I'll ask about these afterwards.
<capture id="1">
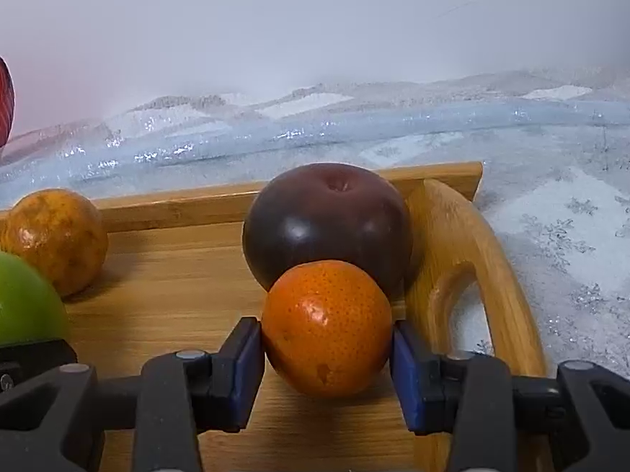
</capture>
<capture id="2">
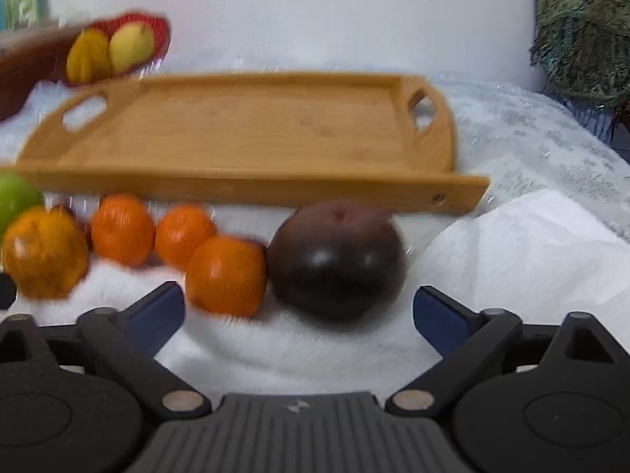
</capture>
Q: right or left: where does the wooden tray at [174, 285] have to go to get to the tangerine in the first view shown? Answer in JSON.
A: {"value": "right"}
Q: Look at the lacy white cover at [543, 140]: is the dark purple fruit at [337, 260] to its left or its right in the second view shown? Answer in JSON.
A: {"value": "left"}
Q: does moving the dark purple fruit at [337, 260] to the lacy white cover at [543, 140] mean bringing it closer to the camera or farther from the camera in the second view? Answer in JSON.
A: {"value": "farther"}
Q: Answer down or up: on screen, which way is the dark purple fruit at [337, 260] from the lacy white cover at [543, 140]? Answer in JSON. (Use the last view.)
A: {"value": "down"}
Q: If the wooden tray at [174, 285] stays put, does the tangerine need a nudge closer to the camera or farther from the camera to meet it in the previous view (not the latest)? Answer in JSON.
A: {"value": "farther"}
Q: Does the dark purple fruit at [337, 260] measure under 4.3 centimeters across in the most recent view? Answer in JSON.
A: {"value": false}
